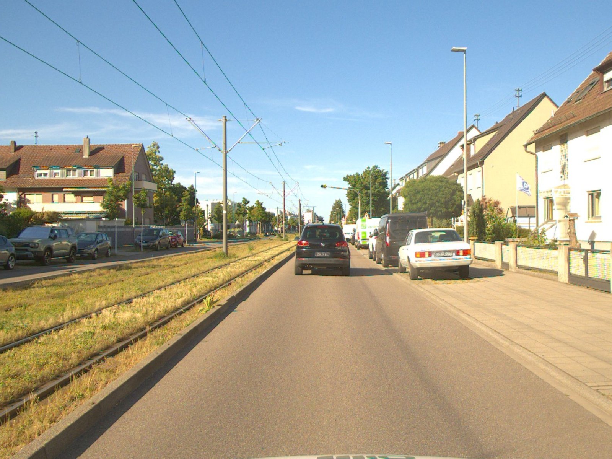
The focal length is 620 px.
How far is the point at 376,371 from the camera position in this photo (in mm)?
6600

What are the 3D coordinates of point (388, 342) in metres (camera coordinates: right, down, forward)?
(1.08, 1.43, 8.13)

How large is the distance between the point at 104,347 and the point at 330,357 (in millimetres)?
3066

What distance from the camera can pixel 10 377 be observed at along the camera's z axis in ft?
20.9

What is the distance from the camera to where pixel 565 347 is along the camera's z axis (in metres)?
7.55

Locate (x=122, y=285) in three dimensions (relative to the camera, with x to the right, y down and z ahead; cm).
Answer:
(-481, 140, 1651)

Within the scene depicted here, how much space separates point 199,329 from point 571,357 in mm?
5013

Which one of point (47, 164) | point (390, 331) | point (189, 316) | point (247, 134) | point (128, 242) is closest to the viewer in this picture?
point (390, 331)

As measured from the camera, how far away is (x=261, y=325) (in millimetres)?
9680

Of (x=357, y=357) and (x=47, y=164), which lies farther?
(x=47, y=164)

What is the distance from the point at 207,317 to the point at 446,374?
14.4 ft

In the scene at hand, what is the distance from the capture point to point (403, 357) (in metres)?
7.28

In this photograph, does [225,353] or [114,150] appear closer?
[225,353]

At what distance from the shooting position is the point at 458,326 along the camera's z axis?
9472 mm

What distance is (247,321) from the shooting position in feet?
33.0

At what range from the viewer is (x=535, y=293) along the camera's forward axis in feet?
44.0

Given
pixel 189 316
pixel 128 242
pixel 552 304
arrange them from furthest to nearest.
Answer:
1. pixel 128 242
2. pixel 552 304
3. pixel 189 316

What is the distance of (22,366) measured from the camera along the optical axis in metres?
6.94

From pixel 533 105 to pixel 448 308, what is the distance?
3791cm

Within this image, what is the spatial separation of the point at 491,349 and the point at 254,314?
15.0 feet

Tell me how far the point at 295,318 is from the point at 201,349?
288 cm

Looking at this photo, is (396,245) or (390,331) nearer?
(390,331)

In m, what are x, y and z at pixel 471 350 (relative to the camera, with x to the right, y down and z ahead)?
(2.07, 1.45, 7.64)
